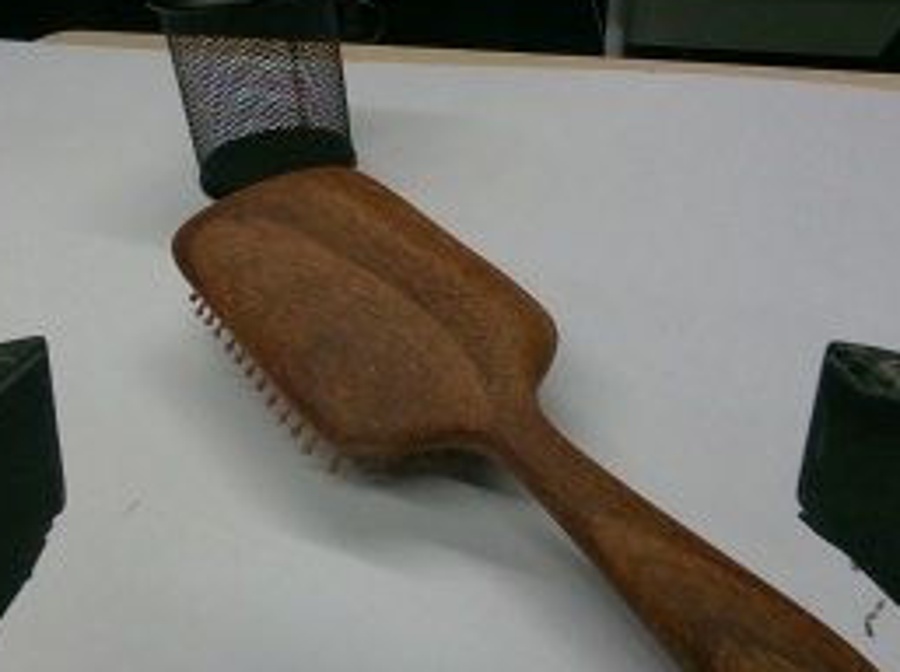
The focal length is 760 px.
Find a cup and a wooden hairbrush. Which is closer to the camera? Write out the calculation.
Cup: pixel (243, 8), depth ~ 31.4 cm
Wooden hairbrush: pixel (383, 327), depth ~ 21.3 cm
Depths: 21.3 < 31.4
Closer: wooden hairbrush
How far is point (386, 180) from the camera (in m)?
0.377
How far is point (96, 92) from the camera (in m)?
0.541
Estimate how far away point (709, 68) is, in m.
0.483
